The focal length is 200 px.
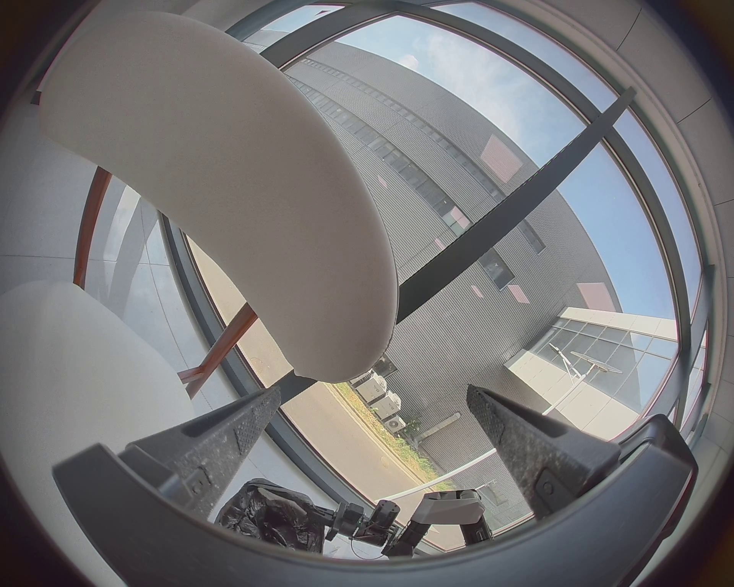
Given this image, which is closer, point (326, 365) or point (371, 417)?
point (326, 365)

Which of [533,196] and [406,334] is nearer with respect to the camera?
[533,196]

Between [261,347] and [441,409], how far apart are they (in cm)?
73.1

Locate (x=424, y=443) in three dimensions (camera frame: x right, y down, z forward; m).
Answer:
(0.224, 0.577, 0.638)

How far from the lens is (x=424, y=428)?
637 millimetres

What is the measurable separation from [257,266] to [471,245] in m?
0.439

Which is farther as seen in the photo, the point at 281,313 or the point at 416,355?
the point at 416,355

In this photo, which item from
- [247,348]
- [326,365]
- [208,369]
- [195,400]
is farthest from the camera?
[247,348]

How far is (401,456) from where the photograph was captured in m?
0.649

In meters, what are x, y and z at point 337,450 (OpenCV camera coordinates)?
(-0.120, 0.649, 0.686)

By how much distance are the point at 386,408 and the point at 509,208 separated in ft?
2.400

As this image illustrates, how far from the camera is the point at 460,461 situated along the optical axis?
0.616 metres

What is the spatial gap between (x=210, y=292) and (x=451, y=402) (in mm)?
1118

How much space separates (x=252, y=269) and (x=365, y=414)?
0.685 meters

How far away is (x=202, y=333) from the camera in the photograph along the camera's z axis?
2.248 feet

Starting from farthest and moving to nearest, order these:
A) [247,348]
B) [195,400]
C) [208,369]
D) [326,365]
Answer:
1. [247,348]
2. [195,400]
3. [208,369]
4. [326,365]

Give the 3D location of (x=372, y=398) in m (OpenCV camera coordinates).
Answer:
(0.022, 0.374, 0.661)

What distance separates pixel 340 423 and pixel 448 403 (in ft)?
1.353

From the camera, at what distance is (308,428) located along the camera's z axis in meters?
0.706

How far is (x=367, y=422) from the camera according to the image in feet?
2.184

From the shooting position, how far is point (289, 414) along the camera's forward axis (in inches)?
28.35

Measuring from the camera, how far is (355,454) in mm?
674

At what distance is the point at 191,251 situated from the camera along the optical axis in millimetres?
814
